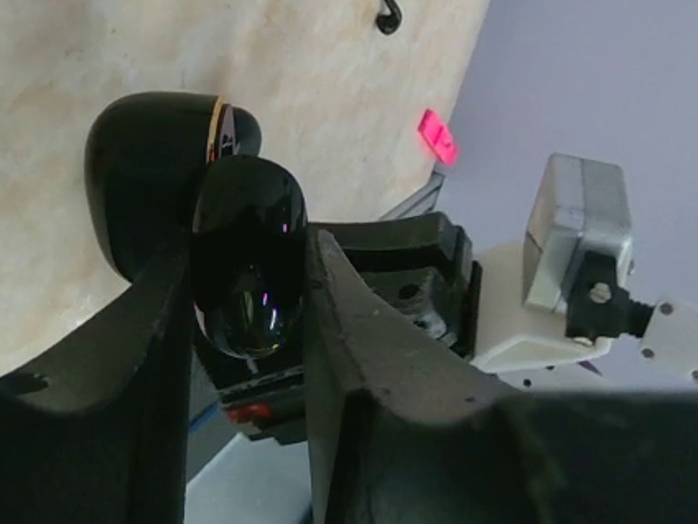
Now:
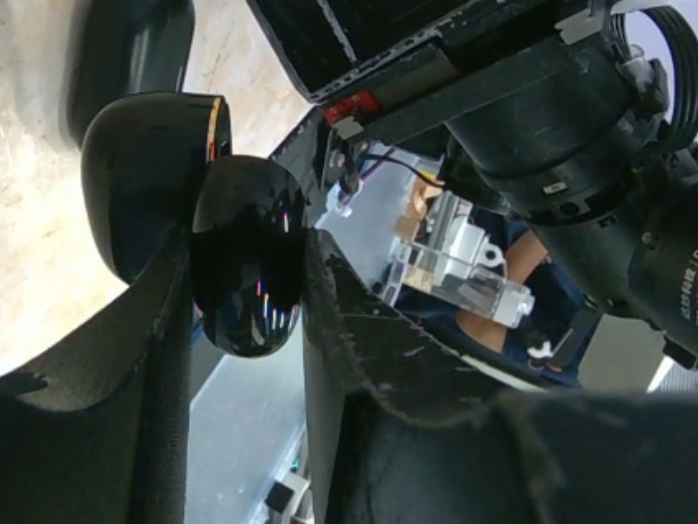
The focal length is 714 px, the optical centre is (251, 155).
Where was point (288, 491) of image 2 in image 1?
out of view
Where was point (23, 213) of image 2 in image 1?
hidden
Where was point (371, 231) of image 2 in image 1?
hidden
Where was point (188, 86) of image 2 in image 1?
hidden
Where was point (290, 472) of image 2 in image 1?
out of view
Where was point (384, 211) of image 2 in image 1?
hidden
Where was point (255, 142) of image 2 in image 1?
hidden
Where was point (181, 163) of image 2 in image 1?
moved
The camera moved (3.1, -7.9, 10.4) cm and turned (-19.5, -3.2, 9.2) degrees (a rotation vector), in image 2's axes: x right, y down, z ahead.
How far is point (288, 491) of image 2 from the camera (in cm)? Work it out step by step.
Same point in image 1: out of view, so can't triangulate
Estimated depth ~ 77.4 cm
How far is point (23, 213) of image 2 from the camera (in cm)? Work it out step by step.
Same point in image 1: hidden, so can't triangulate
Estimated depth ~ 21.9 cm
